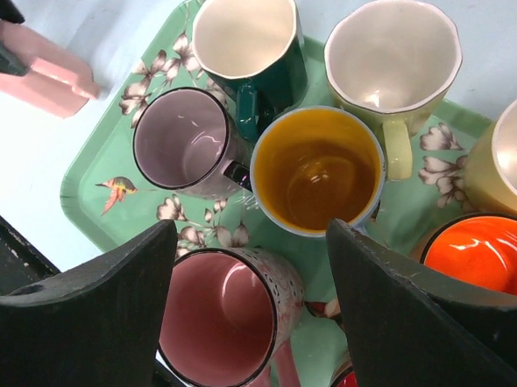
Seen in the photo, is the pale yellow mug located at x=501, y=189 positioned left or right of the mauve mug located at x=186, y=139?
right

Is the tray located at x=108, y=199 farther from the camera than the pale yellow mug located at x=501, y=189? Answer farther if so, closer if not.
farther

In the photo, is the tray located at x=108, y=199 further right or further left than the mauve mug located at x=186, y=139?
left

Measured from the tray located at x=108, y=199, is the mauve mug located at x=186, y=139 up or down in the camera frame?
up

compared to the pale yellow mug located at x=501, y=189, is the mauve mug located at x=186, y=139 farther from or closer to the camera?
farther

